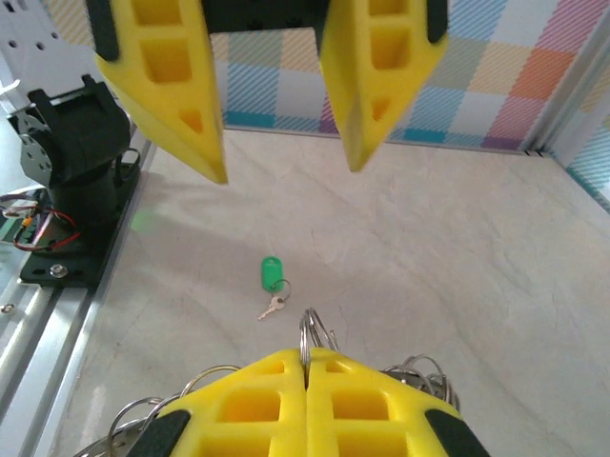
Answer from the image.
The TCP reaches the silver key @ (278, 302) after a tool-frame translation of 2.5 centimeters to the left, 15.9 centimeters down and 23.8 centimeters forward.
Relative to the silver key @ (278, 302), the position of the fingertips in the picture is lower.
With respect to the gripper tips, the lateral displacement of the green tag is 3.3 centimeters to the left.
